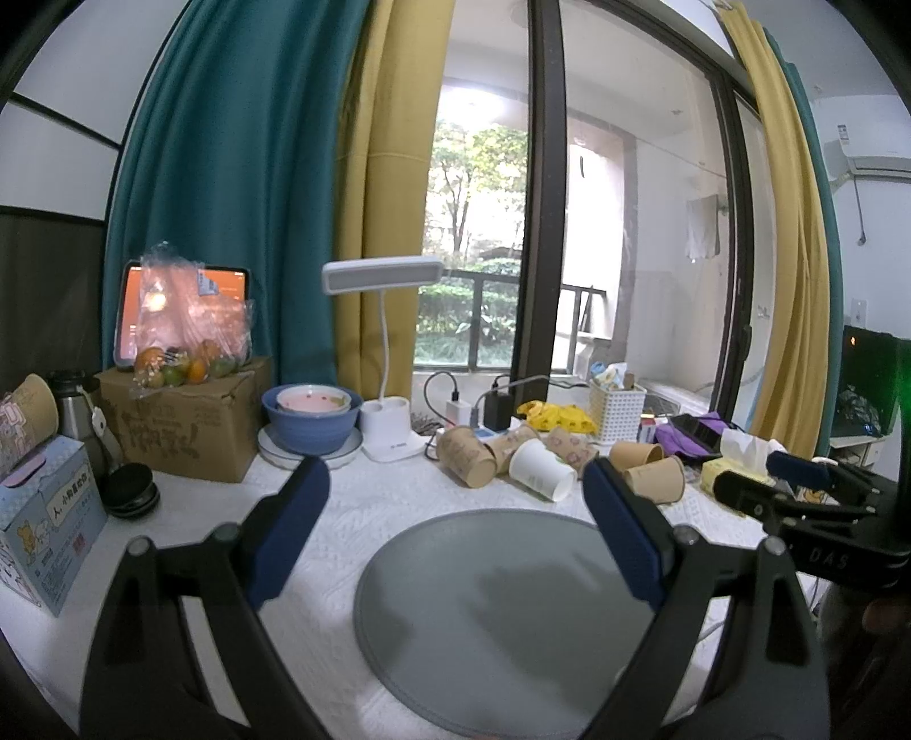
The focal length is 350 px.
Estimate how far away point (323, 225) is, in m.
0.478
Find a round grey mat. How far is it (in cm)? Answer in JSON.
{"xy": [500, 603], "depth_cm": 26.7}
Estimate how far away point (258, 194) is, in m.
0.480
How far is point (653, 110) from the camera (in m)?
0.700
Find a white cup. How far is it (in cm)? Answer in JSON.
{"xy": [540, 470], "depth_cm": 45.6}
